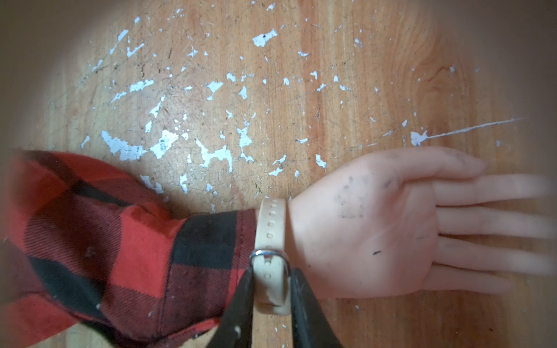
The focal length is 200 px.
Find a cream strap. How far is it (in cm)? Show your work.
Position in the image: (269, 259)
Edges: (250, 258), (286, 256)
Apparent span = √((286 − 250)² + (258 − 256)²) = 36 px
True span ≈ 1.7 cm
Depth = focal length × true span ÷ apparent span = 200 × 1.7 ÷ 36 = 9.4 cm
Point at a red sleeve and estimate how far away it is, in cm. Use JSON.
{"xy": [126, 271], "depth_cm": 9.3}
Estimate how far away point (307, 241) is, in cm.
10.7
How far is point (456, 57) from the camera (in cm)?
15.3
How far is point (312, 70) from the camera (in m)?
0.155
